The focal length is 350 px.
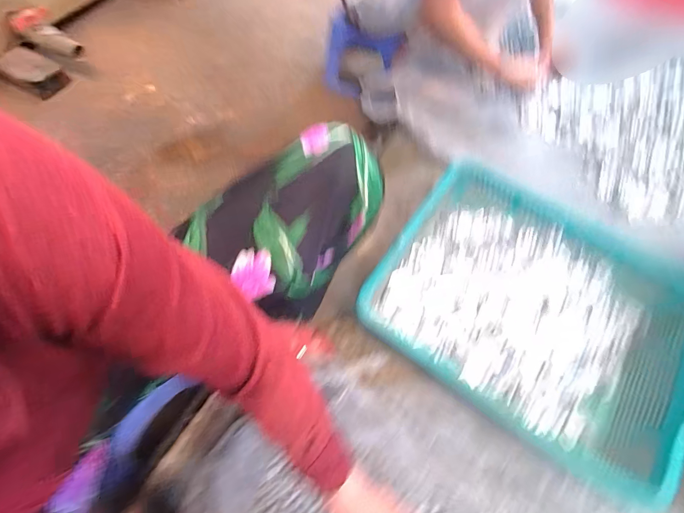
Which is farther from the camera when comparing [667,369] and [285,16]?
[285,16]

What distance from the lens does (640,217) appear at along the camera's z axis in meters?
0.780

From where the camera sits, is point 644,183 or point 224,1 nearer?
point 644,183

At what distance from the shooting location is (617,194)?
0.800 meters

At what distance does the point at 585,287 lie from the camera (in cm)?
62.2

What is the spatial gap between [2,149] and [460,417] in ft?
1.670

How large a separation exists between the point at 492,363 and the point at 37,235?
22.74 inches

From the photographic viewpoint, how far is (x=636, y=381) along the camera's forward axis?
21.97 inches

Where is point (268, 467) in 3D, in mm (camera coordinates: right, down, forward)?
(-110, 315, 505)

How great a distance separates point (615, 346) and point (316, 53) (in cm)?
117.2

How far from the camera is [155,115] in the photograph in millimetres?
1053

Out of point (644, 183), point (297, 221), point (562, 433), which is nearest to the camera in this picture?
point (297, 221)

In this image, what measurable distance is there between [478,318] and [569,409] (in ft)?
0.675

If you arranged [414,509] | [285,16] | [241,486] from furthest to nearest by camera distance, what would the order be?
[285,16] > [414,509] > [241,486]

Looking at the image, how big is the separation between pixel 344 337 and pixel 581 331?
1.357 ft

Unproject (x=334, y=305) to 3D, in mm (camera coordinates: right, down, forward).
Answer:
(-14, 94, 655)

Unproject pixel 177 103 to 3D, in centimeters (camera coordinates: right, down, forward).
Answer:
(-50.7, -46.9, 107.6)

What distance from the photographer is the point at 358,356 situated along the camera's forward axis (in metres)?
0.580

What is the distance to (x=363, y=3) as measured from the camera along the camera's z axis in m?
0.796

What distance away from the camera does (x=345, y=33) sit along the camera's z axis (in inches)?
40.79

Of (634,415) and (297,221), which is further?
(634,415)

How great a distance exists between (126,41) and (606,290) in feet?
5.226

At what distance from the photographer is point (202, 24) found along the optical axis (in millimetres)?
1292
